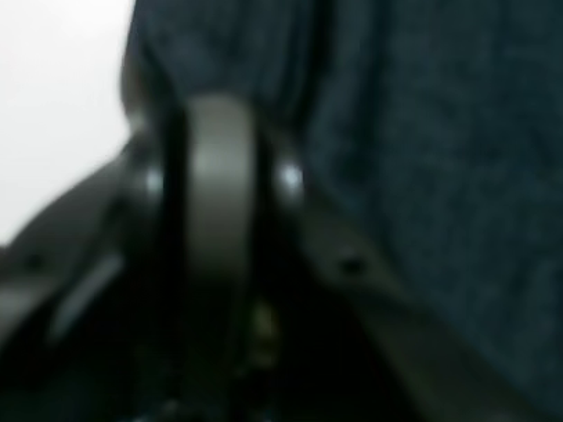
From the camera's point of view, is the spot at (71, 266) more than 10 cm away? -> no
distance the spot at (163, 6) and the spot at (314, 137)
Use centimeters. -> 3.3 cm
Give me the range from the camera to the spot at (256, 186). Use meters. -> 0.099 m
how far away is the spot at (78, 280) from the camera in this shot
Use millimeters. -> 81 mm
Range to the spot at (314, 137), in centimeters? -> 12.6 cm
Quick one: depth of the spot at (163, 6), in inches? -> 4.8 in
